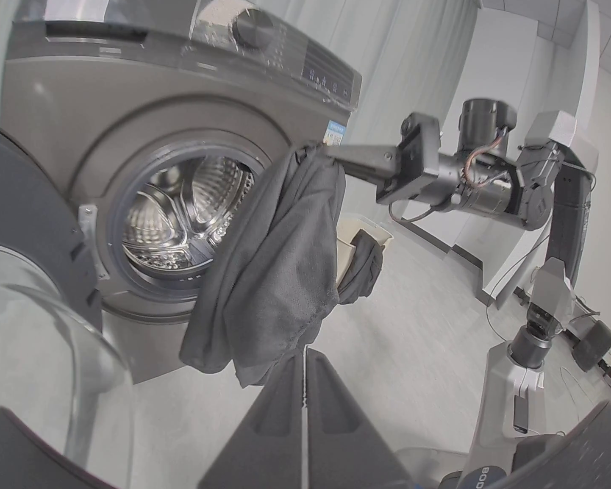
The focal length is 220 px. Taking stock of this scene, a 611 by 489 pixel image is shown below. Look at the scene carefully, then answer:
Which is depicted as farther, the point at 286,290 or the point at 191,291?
the point at 191,291

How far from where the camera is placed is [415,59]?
1091 mm

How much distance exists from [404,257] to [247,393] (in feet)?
5.317

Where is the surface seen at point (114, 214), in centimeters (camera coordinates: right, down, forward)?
(-26.8, -3.9, 24.5)

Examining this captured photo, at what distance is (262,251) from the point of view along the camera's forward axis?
194 millimetres

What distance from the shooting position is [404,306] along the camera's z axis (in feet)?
3.939

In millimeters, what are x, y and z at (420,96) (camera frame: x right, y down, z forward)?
(915, -1153, 1396)

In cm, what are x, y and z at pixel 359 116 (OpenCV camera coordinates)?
(31.1, -71.7, 110.7)

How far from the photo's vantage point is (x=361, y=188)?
62.85 inches

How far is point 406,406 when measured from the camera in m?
0.667

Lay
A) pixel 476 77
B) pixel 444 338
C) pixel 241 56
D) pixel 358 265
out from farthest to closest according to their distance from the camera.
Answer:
pixel 476 77
pixel 444 338
pixel 358 265
pixel 241 56

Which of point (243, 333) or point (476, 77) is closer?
point (243, 333)

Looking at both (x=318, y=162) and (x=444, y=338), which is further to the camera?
(x=444, y=338)

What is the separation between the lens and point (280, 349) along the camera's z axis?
175 millimetres

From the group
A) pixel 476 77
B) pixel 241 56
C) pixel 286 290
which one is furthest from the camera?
pixel 476 77

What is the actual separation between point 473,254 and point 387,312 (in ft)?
6.507

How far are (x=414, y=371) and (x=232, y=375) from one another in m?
0.737

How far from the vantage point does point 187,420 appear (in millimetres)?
441

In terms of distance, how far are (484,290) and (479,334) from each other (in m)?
0.579

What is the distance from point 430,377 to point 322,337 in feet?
1.722

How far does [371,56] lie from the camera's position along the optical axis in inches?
34.49

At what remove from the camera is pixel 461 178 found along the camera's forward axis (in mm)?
181

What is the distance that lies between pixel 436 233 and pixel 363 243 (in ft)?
6.808
